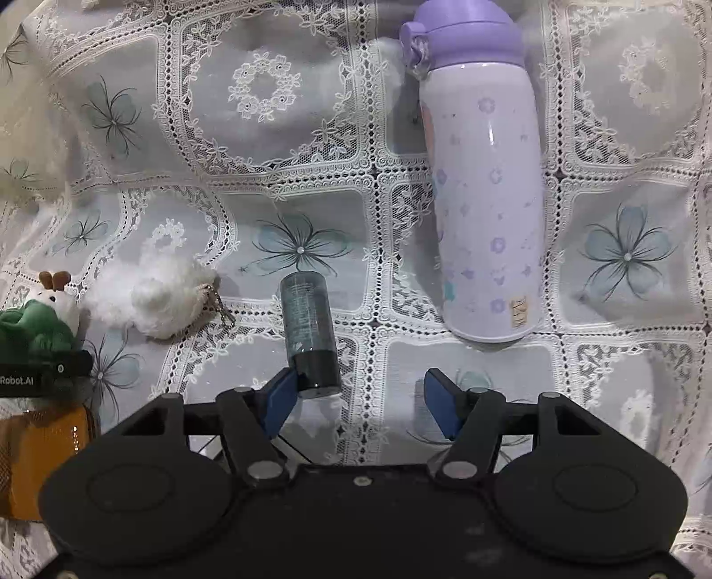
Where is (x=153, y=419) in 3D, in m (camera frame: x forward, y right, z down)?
(0.071, -0.057, 0.034)

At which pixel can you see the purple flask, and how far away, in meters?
[485, 187], 0.146 meters

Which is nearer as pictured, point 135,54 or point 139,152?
point 135,54

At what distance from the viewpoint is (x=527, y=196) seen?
0.483 feet

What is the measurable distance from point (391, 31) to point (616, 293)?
8.71 inches

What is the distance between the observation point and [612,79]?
11.8 centimetres

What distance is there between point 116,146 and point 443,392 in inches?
11.11

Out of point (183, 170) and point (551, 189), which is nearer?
point (551, 189)

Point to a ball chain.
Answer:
(220,303)

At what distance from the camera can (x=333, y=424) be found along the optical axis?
166 millimetres

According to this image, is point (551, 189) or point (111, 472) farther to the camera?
point (551, 189)

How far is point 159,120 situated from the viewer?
16.5cm

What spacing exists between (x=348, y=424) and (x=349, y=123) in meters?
0.17

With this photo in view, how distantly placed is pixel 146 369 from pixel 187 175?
0.14 metres

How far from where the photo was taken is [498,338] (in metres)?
0.17

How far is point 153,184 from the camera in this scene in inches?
8.97

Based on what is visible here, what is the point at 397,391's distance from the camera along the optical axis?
0.18 m

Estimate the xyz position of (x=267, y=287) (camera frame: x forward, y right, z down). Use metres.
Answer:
(0.218, -0.065, -0.002)

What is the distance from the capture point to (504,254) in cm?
15.7
